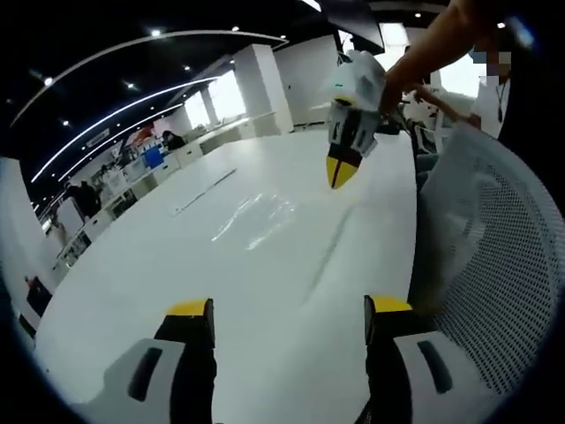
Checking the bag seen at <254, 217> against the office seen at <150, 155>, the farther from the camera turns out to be the office.
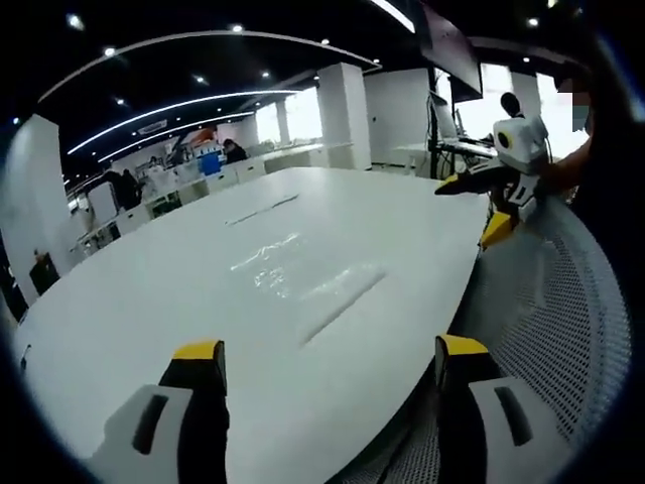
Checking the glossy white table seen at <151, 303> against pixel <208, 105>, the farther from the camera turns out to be pixel <208, 105>.
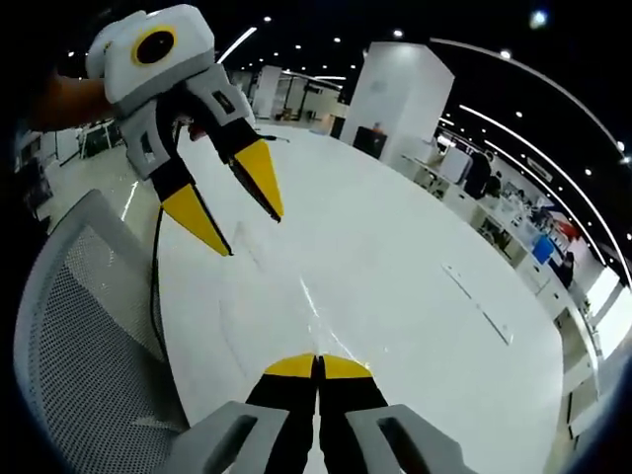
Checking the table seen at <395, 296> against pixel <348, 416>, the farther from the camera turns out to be the table seen at <395, 296>.
